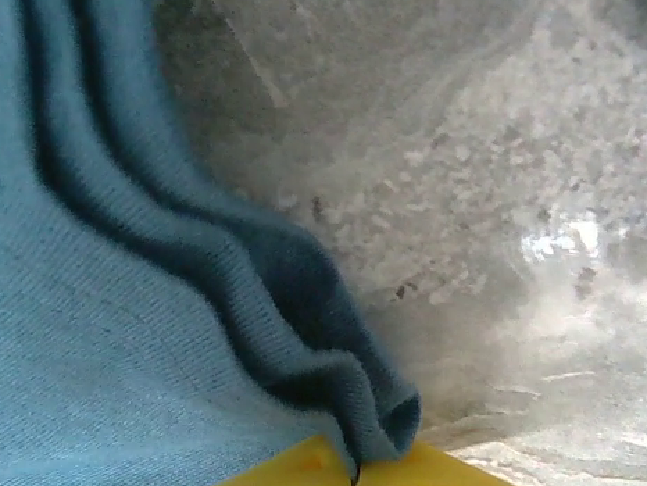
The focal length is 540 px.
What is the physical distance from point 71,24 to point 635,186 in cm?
7.3

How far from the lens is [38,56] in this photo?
6.6 cm

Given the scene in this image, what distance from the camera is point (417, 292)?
80 mm

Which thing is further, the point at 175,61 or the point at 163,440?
the point at 163,440

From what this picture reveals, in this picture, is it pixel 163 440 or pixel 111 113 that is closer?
pixel 111 113

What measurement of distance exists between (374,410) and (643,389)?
45mm

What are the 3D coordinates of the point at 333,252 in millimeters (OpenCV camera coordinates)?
(2, 1, 78)

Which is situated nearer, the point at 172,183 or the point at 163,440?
the point at 172,183

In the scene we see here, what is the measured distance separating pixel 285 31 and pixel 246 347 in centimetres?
4.2

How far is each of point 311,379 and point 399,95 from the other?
41 millimetres

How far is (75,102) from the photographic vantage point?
0.222 feet

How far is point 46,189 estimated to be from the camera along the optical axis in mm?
72

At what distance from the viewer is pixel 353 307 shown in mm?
78

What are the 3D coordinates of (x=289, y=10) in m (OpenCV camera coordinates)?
(-0.004, -0.027, 0.064)

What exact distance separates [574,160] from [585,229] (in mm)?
10

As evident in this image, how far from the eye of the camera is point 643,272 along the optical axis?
7.5 centimetres

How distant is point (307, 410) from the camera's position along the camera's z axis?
0.262 ft

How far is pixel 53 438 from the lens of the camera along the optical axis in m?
0.092

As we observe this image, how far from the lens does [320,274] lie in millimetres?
76

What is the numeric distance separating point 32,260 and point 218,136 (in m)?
0.031

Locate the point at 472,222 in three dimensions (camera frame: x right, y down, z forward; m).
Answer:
(0.021, -0.003, 0.074)
